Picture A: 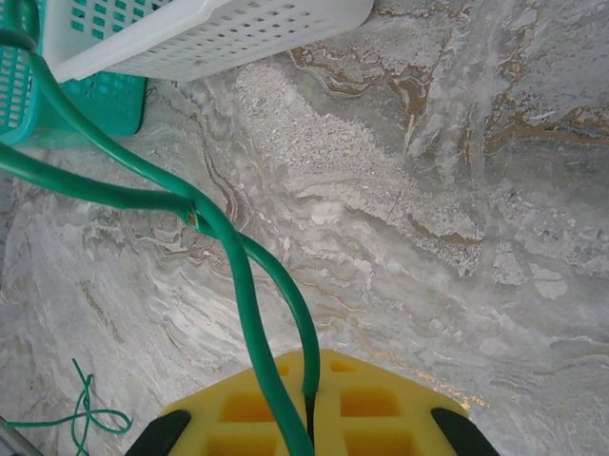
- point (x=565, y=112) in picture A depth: 0.164 meters
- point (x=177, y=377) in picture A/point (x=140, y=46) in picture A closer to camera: point (x=140, y=46) in picture A
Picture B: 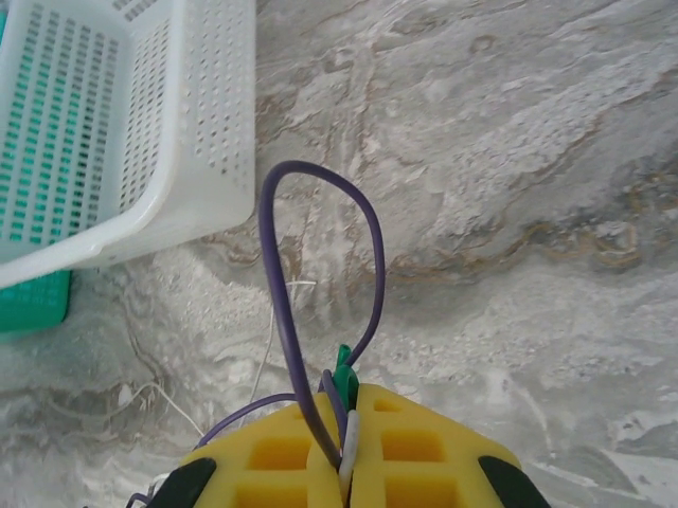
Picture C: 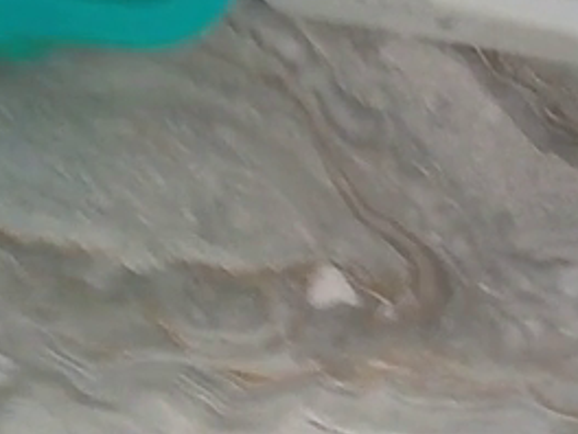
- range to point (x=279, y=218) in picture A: 0.260 meters
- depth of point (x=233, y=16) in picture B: 0.316 meters
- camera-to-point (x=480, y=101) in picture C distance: 0.411 meters
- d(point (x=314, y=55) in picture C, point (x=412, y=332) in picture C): 0.128 meters
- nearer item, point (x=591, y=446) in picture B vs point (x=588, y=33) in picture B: point (x=591, y=446) in picture B
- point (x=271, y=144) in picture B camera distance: 0.320 meters
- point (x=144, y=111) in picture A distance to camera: 0.388 meters
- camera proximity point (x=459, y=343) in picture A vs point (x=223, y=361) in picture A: point (x=459, y=343) in picture A
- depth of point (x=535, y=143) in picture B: 0.215 meters
